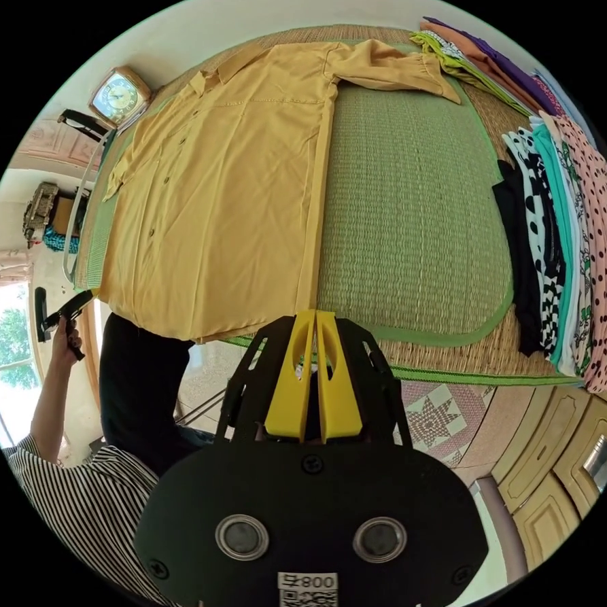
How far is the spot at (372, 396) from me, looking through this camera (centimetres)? About 6.5 cm from the camera.
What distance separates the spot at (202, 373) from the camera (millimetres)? Depth: 1111 mm.
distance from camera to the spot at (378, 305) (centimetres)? Its depth is about 19.7 cm.
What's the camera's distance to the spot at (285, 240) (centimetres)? It's about 22.4 cm away.
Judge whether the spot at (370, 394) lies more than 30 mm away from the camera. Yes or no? yes
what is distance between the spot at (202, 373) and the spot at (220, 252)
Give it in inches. I'd say 45.4 in.
